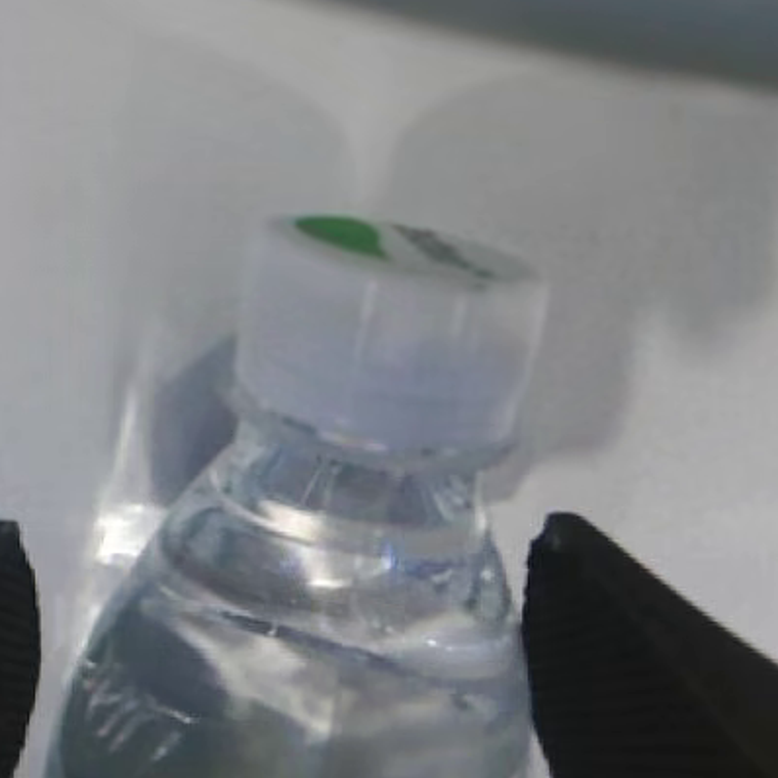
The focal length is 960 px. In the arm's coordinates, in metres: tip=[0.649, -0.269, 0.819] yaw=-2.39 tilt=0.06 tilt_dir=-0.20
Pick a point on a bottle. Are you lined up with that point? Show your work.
Bottle: pixel (303, 675)
Where the gripper would land: (274, 546)
Offset right in the image ≈ 0.003 m
Offset up in the image ≈ 0.000 m
Image right, in the arm's axes = (cos(yaw), sin(yaw)) = (cos(-2.39), sin(-2.39)) = (-0.731, -0.683)
Image up, in the arm's axes = (-sin(yaw), cos(yaw)) = (0.683, -0.731)
Move = offset right × image right + offset up × image up = 0.003 × (-0.731, -0.683) + 0.000 × (0.683, -0.731) = (-0.002, -0.002) m
Target = tip + move = (0.649, -0.269) + (-0.002, -0.002) = (0.647, -0.271) m
Distance to move = √((-0.002)² + (-0.002)²) = 0.003 m
Lined up (within 0.02 m)? 0.003 < 0.02, so yes
